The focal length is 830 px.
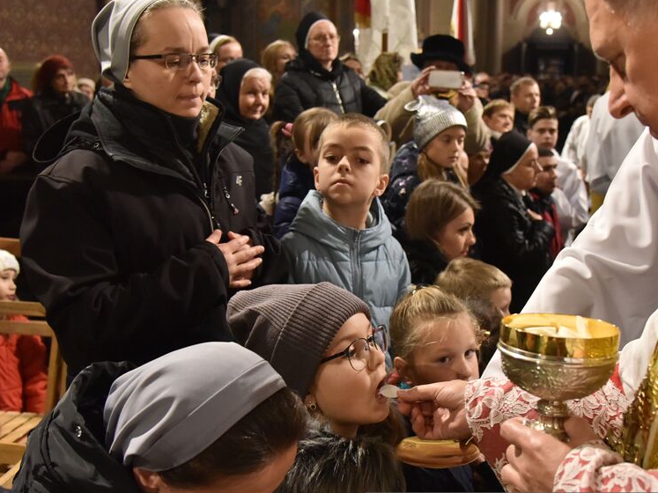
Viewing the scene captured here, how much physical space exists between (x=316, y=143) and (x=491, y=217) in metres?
0.96

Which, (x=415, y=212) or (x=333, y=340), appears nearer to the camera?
(x=333, y=340)

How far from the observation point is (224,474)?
136 cm

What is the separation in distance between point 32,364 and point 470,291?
1.87m

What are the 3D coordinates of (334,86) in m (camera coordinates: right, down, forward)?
(0.04, -1.03, 5.38)

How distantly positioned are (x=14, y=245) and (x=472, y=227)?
213cm

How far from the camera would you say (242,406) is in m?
1.39

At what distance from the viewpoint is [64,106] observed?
20.3 ft

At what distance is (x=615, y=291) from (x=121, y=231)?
119cm

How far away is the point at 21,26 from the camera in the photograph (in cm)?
820

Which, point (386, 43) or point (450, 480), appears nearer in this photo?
point (450, 480)

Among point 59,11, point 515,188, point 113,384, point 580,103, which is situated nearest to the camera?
point 113,384

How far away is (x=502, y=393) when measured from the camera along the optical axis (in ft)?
4.67

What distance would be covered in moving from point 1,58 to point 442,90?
349 cm

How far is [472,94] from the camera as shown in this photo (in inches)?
183

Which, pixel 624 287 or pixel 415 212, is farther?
pixel 415 212

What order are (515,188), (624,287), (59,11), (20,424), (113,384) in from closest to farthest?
(113,384) → (624,287) → (20,424) → (515,188) → (59,11)

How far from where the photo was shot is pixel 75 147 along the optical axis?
209cm

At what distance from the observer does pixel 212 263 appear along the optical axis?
6.83ft

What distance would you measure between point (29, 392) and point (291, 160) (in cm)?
154

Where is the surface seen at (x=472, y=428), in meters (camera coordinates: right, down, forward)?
(0.26, 0.33, 1.46)

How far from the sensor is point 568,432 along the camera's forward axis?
1248 mm

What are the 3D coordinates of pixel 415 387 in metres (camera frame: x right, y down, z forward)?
(0.19, 0.30, 1.75)
